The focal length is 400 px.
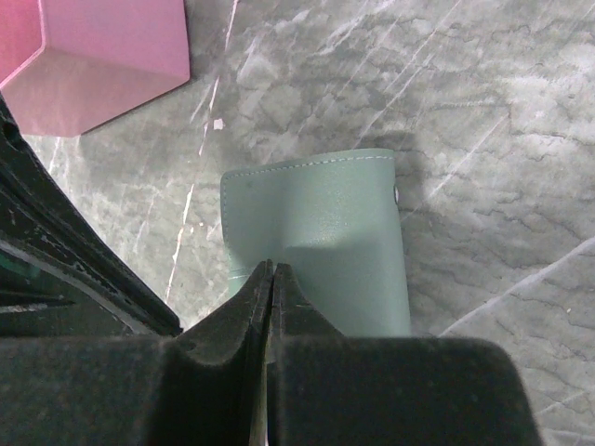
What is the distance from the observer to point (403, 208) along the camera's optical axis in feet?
0.482

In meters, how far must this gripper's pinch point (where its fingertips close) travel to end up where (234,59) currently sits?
0.107

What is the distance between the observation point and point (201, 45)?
20.5 cm

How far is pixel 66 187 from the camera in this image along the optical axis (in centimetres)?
32.3

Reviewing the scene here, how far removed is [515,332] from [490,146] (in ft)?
0.194

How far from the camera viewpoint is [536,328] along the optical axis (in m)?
0.124

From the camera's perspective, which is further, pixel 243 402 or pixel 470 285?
pixel 470 285

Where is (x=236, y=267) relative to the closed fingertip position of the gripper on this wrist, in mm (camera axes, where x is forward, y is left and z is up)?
(18, 17, 0)

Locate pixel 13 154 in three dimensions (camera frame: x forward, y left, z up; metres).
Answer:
(0.110, 0.079, 0.019)

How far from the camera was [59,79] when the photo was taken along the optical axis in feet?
0.603

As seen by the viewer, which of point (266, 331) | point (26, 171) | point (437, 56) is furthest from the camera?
point (437, 56)

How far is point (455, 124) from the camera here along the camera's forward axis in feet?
0.435

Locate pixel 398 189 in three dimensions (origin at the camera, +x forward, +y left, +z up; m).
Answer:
(0.147, -0.037, 0.012)

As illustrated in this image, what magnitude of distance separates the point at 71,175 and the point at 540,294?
1.066 feet

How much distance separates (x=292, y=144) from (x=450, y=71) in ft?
0.229

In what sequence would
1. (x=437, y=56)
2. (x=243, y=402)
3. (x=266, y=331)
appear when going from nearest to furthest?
(x=243, y=402) < (x=266, y=331) < (x=437, y=56)

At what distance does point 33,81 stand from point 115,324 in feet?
0.427

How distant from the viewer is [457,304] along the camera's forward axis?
0.452ft

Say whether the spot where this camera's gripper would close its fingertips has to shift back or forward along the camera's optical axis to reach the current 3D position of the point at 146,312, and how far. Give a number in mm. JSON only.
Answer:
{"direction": "back", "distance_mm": 23}

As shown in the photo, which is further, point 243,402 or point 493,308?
point 493,308

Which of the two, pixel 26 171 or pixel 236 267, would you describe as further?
pixel 236 267

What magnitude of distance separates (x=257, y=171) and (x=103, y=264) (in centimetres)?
6.5

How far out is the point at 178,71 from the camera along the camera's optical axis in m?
0.202

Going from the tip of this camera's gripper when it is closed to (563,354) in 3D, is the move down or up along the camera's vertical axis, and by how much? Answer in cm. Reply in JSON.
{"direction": "down", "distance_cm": 2.1}

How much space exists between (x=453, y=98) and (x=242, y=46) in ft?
0.341

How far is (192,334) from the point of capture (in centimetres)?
8.2

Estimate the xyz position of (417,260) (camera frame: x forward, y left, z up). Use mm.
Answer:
(145, -43, -13)
